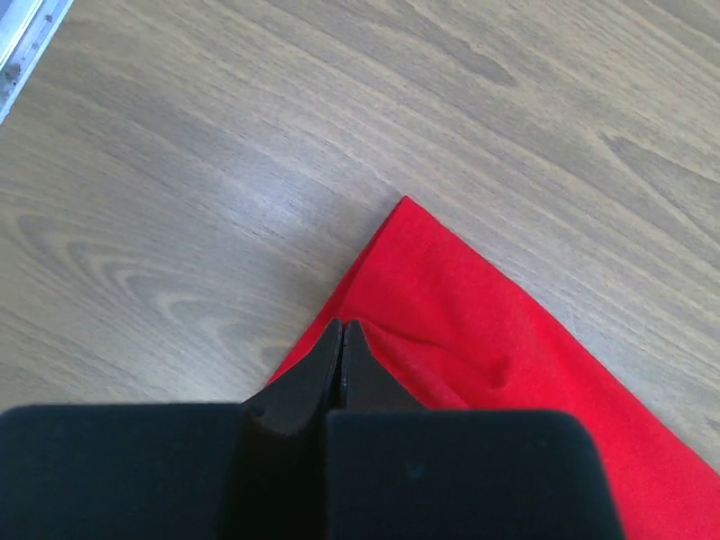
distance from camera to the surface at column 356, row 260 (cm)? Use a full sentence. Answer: The range from the camera to the surface at column 356, row 260 is 20.1 cm.
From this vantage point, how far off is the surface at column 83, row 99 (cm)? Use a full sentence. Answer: From the viewpoint of this photo, the surface at column 83, row 99 is 18.5 cm away.
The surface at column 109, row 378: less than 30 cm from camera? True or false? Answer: True
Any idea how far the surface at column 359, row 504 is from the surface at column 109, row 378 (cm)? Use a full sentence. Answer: As the crow flies, the surface at column 359, row 504 to the surface at column 109, row 378 is 20.2 cm.
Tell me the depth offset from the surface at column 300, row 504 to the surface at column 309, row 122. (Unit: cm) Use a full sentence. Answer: Along the optical axis, the surface at column 309, row 122 is offset behind the surface at column 300, row 504 by 13.5 cm.
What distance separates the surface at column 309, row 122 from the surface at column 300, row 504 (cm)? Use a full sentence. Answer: From the surface at column 309, row 122 to the surface at column 300, row 504 it is 16.8 cm.
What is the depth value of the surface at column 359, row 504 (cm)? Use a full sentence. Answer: The camera sees the surface at column 359, row 504 at a depth of 2.9 cm.
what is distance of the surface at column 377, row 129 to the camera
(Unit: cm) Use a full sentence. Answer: In this image, the depth of the surface at column 377, row 129 is roughly 19.7 cm.
